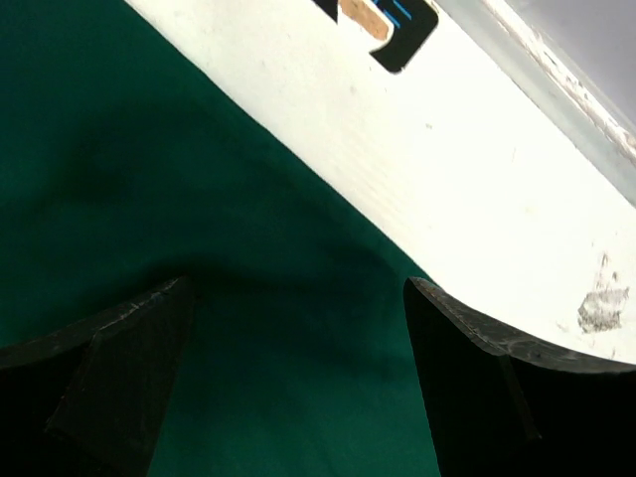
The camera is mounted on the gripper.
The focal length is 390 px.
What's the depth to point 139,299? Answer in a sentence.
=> Point 139,299 is at a depth of 11.6 centimetres.
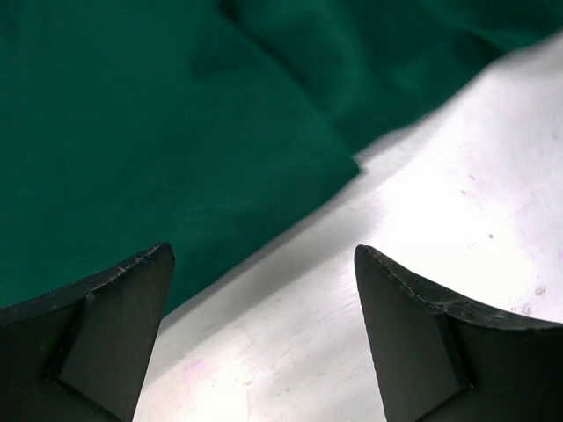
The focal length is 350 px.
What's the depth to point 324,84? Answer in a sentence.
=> Point 324,84 is at a depth of 17.7 centimetres.
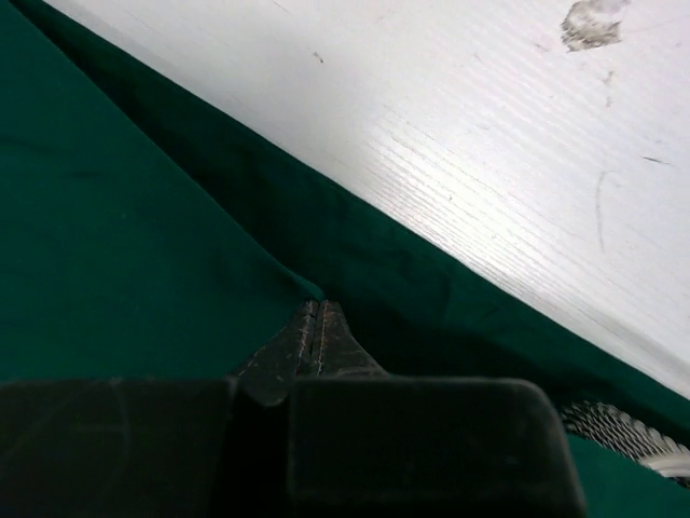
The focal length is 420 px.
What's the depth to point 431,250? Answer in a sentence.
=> Point 431,250 is at a depth of 21.1 centimetres.
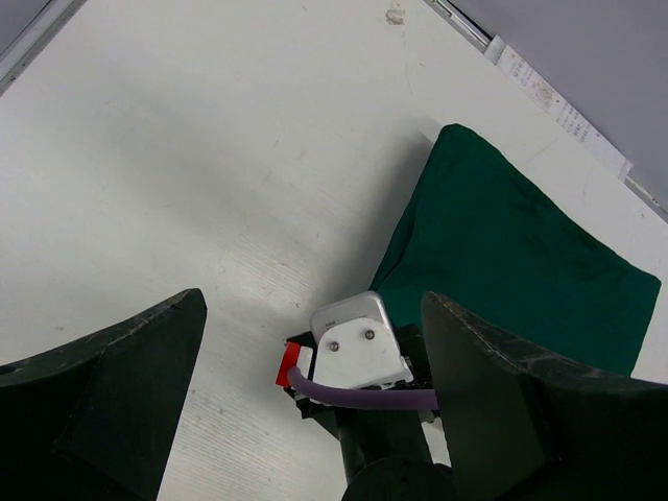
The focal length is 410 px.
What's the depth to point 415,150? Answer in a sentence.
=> Point 415,150 is at a depth of 51.6 centimetres.
